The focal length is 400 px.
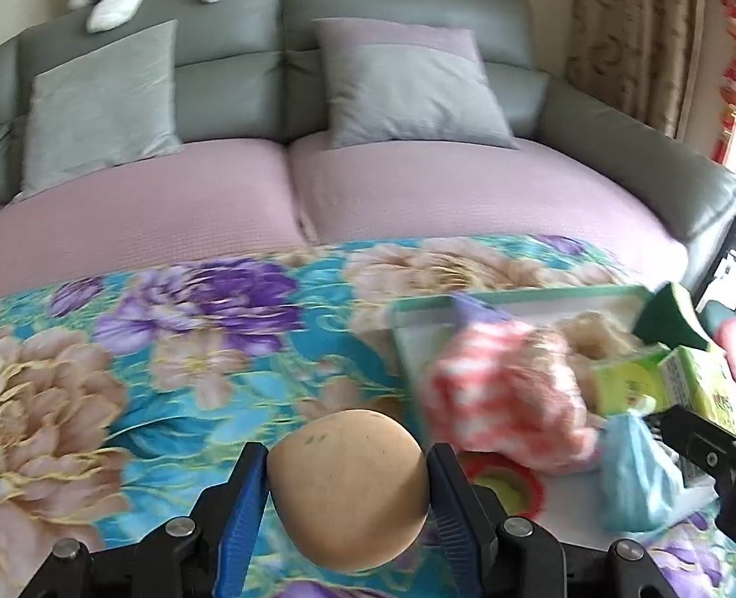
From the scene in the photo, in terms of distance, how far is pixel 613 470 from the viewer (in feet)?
0.63

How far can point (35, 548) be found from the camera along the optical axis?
0.15 metres

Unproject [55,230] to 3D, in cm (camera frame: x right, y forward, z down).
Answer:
(-48.3, 47.1, -12.9)

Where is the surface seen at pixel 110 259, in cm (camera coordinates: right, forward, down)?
(-31.6, 41.4, -5.9)

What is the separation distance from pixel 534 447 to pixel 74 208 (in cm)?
71.4

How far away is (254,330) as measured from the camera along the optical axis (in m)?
0.32

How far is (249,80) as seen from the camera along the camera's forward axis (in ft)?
2.71

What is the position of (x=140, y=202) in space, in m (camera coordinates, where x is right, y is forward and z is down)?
(-0.343, 0.520, -0.159)

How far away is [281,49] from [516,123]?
66.7 cm

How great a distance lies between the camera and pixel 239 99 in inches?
32.51

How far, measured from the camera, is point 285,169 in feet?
2.49

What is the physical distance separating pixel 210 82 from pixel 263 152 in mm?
266

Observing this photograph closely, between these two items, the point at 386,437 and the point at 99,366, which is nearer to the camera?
the point at 386,437

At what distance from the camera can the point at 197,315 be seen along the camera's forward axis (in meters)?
0.34

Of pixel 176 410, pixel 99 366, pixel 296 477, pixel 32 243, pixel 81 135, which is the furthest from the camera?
pixel 81 135

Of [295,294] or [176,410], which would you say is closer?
[176,410]

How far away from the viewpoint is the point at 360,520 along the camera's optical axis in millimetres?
92

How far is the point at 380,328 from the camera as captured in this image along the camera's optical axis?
33.7 cm

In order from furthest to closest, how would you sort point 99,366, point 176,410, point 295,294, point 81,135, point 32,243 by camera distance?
1. point 81,135
2. point 32,243
3. point 295,294
4. point 99,366
5. point 176,410

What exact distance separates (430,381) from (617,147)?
0.94 meters

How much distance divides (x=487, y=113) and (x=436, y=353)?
0.70m

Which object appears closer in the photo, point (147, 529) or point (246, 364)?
point (147, 529)

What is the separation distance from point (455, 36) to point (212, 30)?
1.971 ft
